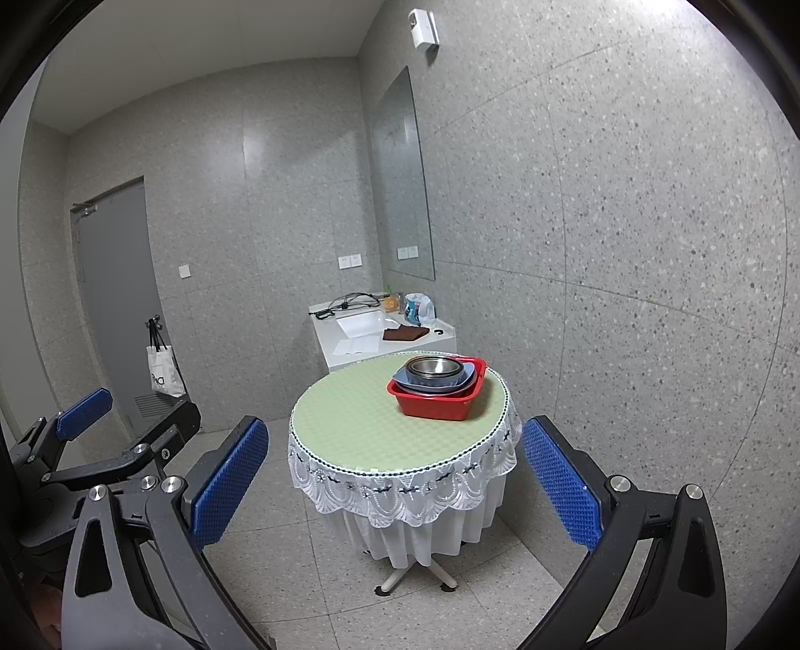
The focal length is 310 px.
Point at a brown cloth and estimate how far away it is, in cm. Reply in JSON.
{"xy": [406, 332], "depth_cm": 150.6}
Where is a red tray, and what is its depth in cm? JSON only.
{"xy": [437, 407], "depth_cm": 68.6}
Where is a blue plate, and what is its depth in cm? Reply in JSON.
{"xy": [406, 380], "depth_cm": 72.5}
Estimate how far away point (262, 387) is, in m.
2.280
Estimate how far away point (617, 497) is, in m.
0.064
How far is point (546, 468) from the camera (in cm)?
9.7
